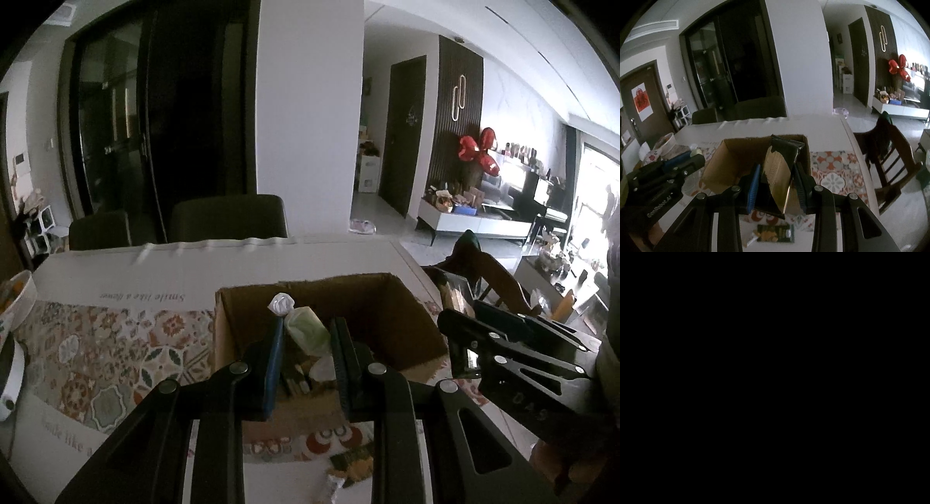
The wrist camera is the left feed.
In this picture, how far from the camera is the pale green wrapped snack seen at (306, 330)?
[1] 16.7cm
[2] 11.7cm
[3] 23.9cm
[2]

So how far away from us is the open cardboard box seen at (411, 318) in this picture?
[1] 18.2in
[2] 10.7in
[2]

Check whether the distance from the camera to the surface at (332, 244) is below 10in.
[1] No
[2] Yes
[1]

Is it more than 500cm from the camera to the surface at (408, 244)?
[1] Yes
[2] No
[2]

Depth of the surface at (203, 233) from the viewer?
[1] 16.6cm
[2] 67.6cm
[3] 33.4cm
[2]

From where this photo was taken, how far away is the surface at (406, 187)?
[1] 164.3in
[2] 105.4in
[2]

